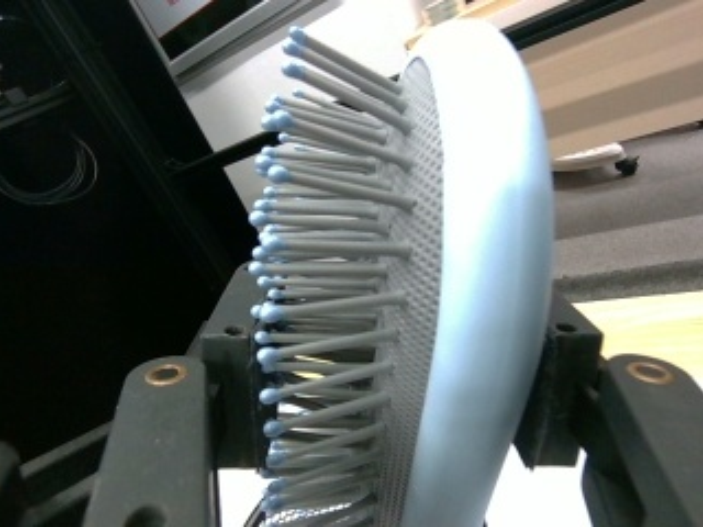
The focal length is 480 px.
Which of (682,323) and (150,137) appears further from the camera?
(150,137)

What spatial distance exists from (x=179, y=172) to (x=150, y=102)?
0.201m

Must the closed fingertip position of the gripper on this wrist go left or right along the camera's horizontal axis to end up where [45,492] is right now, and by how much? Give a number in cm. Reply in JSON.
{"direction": "left", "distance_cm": 5.1}

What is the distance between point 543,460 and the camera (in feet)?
0.291

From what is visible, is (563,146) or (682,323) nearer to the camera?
(682,323)

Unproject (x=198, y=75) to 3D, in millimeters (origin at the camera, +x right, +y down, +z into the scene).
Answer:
(-473, -581, 1460)

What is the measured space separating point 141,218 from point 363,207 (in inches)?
57.67

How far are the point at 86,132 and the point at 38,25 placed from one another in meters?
0.275

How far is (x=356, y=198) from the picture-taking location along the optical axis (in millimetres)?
84

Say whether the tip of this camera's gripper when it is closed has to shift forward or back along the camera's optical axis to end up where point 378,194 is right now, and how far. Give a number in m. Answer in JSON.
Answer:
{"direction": "back", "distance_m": 0.030}

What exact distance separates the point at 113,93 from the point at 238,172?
18.57 inches

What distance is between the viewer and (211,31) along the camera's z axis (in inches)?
53.66

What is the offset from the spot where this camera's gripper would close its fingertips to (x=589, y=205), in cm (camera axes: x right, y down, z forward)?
(78.1, -19.9, 148.1)

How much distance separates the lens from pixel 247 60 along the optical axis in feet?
4.476

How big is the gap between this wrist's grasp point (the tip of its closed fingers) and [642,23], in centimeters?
119.8

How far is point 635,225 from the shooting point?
1406 mm

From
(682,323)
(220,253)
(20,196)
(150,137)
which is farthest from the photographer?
(220,253)

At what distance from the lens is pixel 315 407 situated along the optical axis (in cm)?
8.7

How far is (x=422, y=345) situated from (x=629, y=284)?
4.431ft

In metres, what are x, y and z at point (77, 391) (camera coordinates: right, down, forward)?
(-0.730, 0.343, 1.248)

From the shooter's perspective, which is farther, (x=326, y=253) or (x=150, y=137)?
(x=150, y=137)

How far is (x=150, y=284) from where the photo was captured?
1.421 m

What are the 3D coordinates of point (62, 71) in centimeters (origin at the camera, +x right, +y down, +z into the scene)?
(-76.2, -50.7, 123.1)

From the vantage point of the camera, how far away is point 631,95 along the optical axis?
110.8 cm

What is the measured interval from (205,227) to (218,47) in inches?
20.77

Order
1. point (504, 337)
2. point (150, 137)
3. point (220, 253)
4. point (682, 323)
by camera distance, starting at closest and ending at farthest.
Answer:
point (504, 337) < point (682, 323) < point (150, 137) < point (220, 253)

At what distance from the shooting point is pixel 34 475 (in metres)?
0.068
